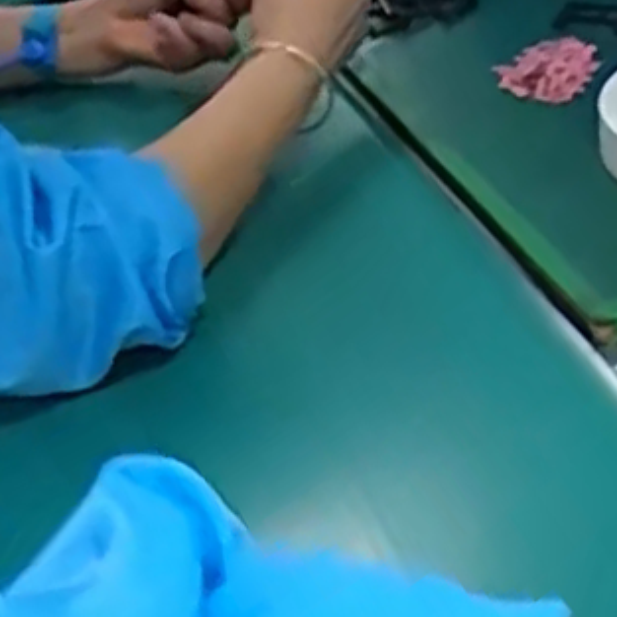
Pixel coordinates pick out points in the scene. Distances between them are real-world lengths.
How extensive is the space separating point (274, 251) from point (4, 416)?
0.173 metres

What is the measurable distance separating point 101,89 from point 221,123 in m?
0.209

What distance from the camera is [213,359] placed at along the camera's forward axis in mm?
676

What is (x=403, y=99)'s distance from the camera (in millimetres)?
783

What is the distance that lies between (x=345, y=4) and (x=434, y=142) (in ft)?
0.326

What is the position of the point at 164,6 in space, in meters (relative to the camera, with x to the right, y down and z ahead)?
(-0.094, -0.199, 0.807)

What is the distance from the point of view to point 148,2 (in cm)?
83.4

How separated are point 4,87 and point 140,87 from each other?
0.094 m

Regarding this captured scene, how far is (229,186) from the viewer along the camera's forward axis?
2.460 feet

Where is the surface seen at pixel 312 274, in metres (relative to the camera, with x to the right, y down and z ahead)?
(0.003, -0.020, 0.722)

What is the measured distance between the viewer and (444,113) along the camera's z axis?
771 mm

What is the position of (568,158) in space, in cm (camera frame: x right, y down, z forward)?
(15.6, -9.0, 72.1)

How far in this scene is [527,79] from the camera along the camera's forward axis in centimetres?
76.5

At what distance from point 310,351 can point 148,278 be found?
0.161m

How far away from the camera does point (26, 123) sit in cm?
85.7

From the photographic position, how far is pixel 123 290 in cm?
60.6

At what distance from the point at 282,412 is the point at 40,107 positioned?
0.972ft

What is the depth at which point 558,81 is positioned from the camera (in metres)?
0.758
